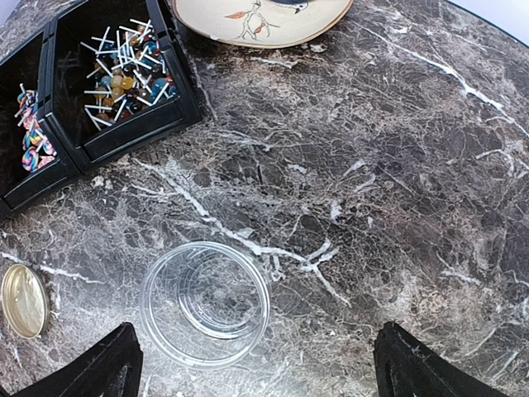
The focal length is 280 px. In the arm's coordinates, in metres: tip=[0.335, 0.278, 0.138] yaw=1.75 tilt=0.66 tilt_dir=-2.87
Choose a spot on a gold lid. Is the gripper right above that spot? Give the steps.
Gold lid: pixel (25, 298)
Going straight down, the gripper lands at: (270, 296)
Offset right in the picture ≈ -0.278 m
Offset up in the picture ≈ -0.029 m
Picture right, in the arm's axes = (cos(yaw), sin(yaw)) = (cos(1.75), sin(1.75)) = (-0.178, 0.984)
Picture up, in the arm's axes = (-sin(yaw), cos(yaw)) = (-0.984, -0.178)
Move = offset right · picture right + offset up · picture up = -0.278 · (-0.178, 0.984) + (-0.029) · (-0.984, -0.178) = (0.078, -0.268) m
New position = tip + move = (0.335, 0.278) + (0.078, -0.268) = (0.413, 0.010) m
Distance to move = √(0.078² + (-0.268)²) = 0.279 m
Lined up (within 0.02 m)? 0.279 ≥ 0.02, so no
